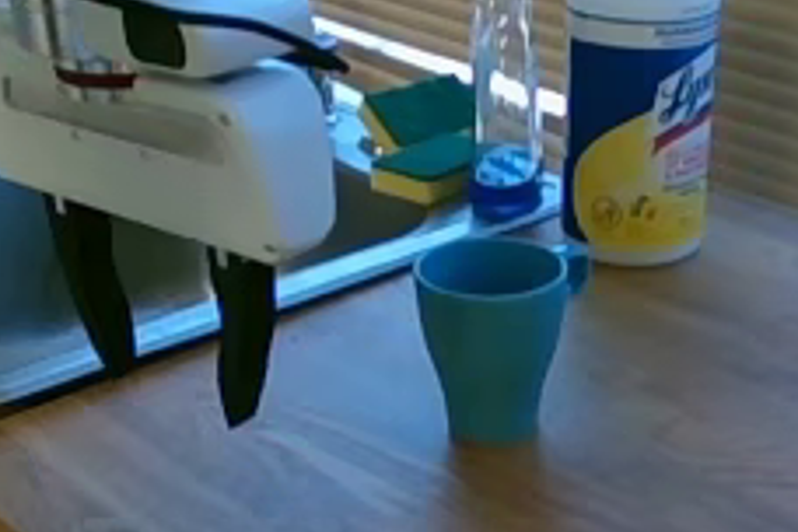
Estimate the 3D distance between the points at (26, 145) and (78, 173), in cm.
3.6
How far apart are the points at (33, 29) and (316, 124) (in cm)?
11.9
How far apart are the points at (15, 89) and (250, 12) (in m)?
0.153
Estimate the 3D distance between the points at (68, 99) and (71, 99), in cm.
0.3
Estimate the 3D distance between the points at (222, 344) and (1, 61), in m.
0.161
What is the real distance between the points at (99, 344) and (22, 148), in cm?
10.1
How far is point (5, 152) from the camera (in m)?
0.647
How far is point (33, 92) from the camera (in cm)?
61.9
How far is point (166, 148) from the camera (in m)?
0.579
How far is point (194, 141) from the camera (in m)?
0.570
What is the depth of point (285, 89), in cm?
55.1
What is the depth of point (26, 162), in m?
0.641
